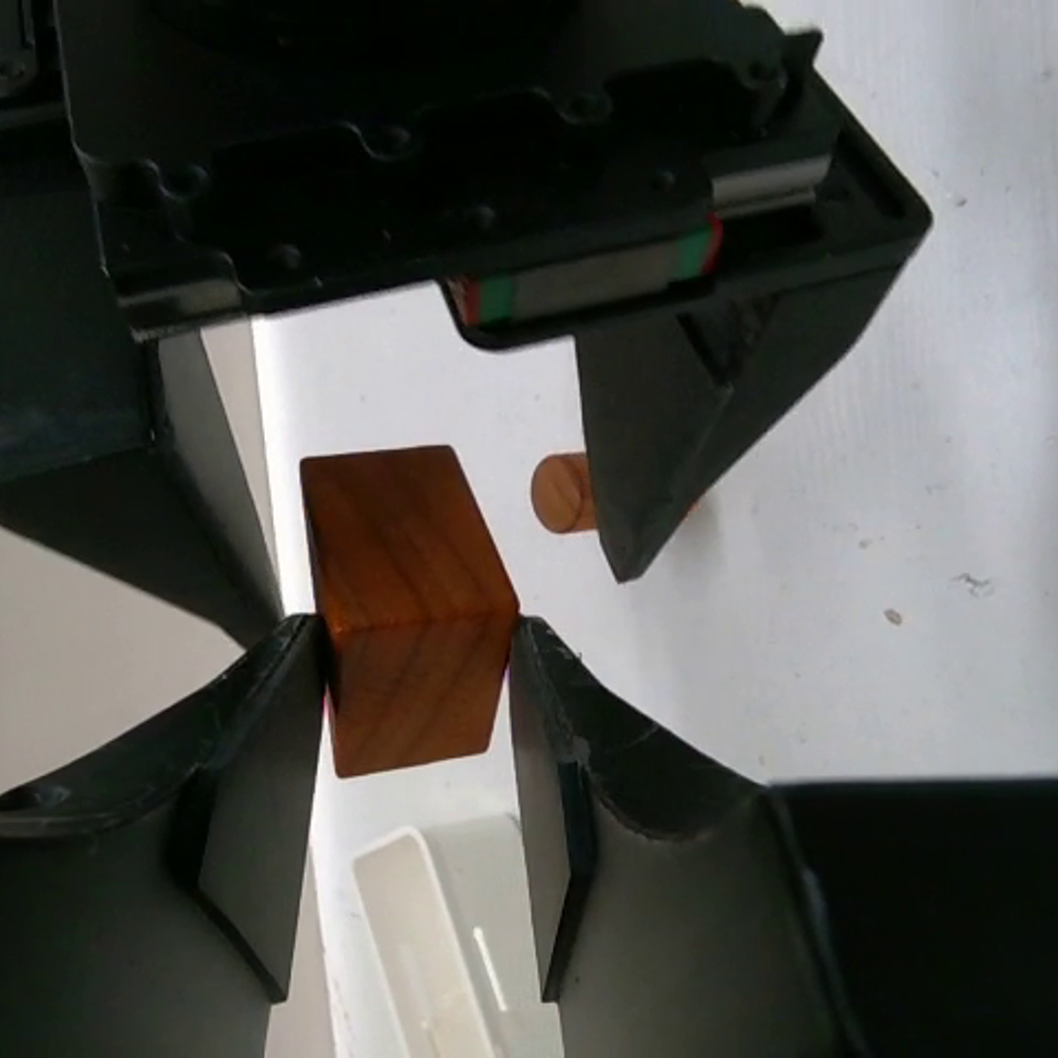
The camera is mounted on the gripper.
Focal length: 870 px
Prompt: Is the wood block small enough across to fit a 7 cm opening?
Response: yes

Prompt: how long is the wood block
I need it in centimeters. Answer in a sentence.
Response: I'd say 5.7 cm.

